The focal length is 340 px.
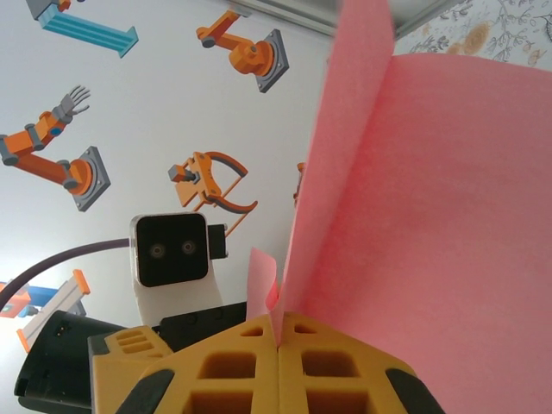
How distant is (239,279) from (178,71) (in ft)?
1.41

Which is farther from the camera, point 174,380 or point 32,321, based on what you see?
point 32,321

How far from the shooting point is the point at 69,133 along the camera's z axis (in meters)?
0.61

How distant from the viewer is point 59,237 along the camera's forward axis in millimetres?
631

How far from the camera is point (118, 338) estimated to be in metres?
0.15

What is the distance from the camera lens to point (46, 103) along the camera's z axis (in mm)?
601

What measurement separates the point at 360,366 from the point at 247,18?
71.5 centimetres

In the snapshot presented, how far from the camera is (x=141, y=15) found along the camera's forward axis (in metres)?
0.62

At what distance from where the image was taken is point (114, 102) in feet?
2.05

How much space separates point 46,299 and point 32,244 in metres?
0.11

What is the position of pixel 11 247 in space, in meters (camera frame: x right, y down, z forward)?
(-0.484, 0.074, 0.614)

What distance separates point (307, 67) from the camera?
2.275ft

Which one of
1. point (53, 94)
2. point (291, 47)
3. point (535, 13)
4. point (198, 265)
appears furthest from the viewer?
point (291, 47)

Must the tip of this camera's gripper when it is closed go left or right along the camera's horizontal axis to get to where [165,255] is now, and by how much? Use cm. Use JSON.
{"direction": "left", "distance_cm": 6.5}

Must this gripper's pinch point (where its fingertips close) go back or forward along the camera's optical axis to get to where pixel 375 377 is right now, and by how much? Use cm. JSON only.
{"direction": "back", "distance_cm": 3.3}

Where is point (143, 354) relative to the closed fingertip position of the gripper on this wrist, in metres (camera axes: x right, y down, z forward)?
(-0.051, 0.022, 0.035)

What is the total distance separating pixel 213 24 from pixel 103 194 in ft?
1.26

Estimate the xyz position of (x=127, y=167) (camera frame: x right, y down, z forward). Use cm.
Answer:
(-28.4, -7.3, 64.3)

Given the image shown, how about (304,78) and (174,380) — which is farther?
(304,78)

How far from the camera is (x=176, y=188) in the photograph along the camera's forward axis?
26.29 inches

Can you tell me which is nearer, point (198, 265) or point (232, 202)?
point (198, 265)

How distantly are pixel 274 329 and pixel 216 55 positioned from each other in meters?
0.67

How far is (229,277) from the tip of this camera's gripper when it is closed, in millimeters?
638

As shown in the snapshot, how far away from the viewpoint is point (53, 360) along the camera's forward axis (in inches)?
8.44

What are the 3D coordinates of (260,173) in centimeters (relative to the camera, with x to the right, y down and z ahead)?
(-3.3, -6.7, 70.1)

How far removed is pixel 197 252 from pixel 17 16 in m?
0.65

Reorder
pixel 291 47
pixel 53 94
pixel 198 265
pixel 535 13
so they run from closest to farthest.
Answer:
1. pixel 198 265
2. pixel 535 13
3. pixel 53 94
4. pixel 291 47
